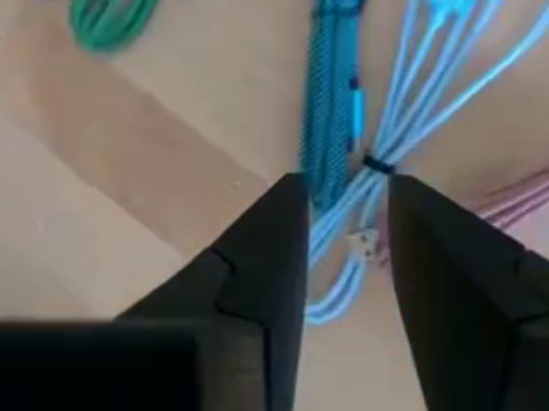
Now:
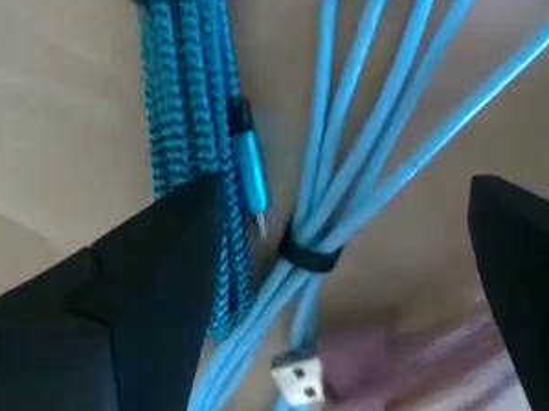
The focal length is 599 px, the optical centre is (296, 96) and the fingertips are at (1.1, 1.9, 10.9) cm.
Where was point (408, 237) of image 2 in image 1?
[445, 150]
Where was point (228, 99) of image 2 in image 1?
[350, 72]
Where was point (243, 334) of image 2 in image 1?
[336, 211]
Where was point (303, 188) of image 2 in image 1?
[380, 127]
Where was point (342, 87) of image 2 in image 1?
[408, 74]
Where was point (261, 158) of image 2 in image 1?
[362, 105]
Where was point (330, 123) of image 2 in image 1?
[399, 92]
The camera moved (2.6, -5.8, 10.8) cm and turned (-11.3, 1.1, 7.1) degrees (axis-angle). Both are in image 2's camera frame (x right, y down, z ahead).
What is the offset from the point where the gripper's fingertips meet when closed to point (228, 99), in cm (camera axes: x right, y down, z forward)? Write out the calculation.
Same point in image 1: (350, 72)
Lens distortion: small
With the camera's turn undone = (350, 72) rotated by (11.3, -1.1, -7.1) degrees = (329, -54)
Parallax in y = -54 - 99 = -153 px
Pixels from centre = -54 - 96 = -150 px
Depth = (focal length · move down - pixels from centre · move ahead) / parallax = (599 · (-5.8) - (-150) · 10.8) / (-153) = (-3474.2 - (-1620)) / (-153) = -1854.2 / (-153) = 12.1 cm
Right of the camera = (x - centre x) · depth / focal length = (228 - 296) · 12.1 / 599 = -1.4 cm
Down from the camera = (y - centre y) · depth / focal length = (99 - 96) · 12.1 / 599 = 0.1 cm
From the fingertips = (right, down, depth) - fingertips = (-1.4, 0.1, 12.1) - (1.1, 1.9, 10.9) = (-2.5, -1.8, 1.2) cm
Is that point where the fingertips would close? no
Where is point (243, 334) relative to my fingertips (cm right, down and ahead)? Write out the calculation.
Same point in image 1: (336, 211)
Lens distortion: small
With the camera's turn undone = (336, 211) rotated by (11.3, -1.1, -7.1) degrees = (330, 87)
Parallax in y = 87 - 334 = -247 px
Pixels from centre = 87 - 96 = -9 px
Depth = (focal length · move down - pixels from centre · move ahead) / parallax = (599 · (-5.8) - (-9) · 10.8) / (-247) = (-3474.2 - (-97.2)) / (-247) = -3377 / (-247) = 13.7 cm
Right of the camera = (x - centre x) · depth / focal length = (243 - 296) · 13.7 / 599 = -1.2 cm
Down from the camera = (y - centre y) · depth / focal length = (334 - 96) · 13.7 / 599 = 5.4 cm
From the fingertips = (right, down, depth) - fingertips = (-1.2, 5.4, 13.7) - (1.1, 1.9, 10.9) = (-2.3, 3.5, 2.8) cm
Is that point where the fingertips would close? no
